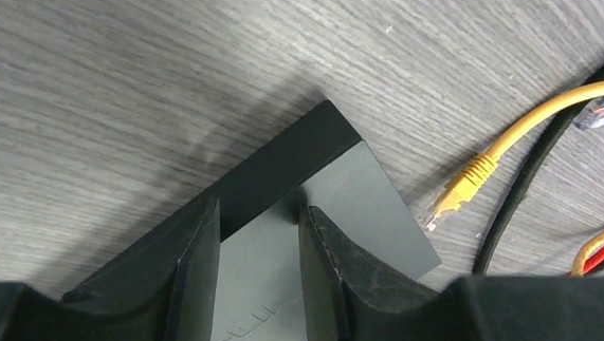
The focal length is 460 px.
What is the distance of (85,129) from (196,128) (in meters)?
0.03

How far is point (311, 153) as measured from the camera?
15.2cm

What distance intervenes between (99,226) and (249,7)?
90 mm

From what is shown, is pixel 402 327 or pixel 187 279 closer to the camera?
pixel 402 327

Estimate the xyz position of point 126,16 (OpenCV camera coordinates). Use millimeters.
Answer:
(-46, -40, 114)

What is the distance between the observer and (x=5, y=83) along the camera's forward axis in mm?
112

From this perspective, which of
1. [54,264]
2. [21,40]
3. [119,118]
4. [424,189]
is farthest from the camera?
[424,189]

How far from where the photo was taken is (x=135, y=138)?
5.44 inches

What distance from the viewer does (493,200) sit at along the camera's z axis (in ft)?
0.81

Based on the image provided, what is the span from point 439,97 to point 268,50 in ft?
0.26

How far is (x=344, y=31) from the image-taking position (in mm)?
144

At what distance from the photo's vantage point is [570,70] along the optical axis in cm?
20.3

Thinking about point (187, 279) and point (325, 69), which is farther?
point (325, 69)

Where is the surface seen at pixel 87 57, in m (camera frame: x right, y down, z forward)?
(-0.057, -0.030, 0.116)

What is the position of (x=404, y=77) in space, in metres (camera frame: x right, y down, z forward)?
(0.037, -0.034, 0.167)

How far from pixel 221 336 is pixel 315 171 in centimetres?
8.4

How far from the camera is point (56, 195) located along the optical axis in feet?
0.46

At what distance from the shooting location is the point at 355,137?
148mm

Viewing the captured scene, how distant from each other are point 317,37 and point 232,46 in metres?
0.03

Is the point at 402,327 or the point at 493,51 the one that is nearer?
the point at 402,327

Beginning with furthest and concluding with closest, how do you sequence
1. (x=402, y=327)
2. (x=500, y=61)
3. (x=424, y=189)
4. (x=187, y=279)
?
(x=424, y=189) → (x=500, y=61) → (x=187, y=279) → (x=402, y=327)

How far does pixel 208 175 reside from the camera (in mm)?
160

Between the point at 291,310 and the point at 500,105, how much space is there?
0.408 ft
